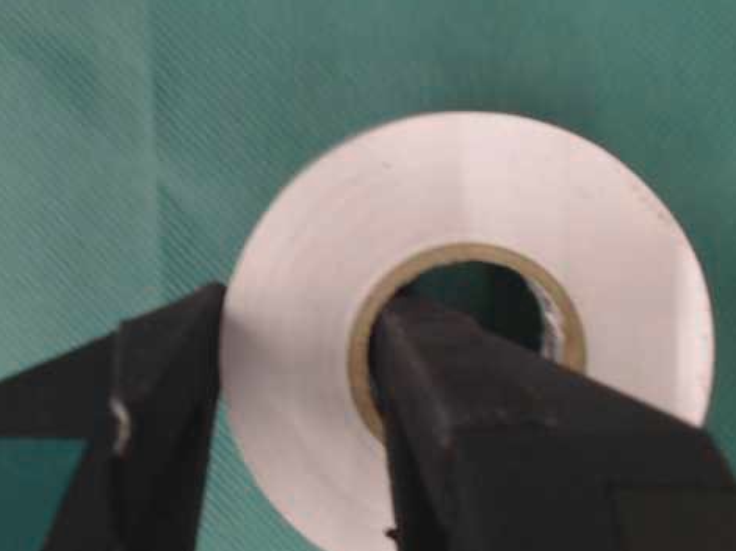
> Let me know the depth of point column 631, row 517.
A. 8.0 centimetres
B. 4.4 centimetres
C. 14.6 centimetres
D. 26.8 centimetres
A. 8.0 centimetres
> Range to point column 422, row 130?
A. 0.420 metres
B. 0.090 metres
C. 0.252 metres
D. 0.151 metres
D. 0.151 metres
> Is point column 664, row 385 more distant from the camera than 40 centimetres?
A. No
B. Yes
A. No
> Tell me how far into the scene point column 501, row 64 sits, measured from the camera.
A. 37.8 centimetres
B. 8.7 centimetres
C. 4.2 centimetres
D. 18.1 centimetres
D. 18.1 centimetres
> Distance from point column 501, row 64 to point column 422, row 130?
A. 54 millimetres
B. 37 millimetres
B. 37 millimetres
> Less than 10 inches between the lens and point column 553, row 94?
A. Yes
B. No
A. Yes
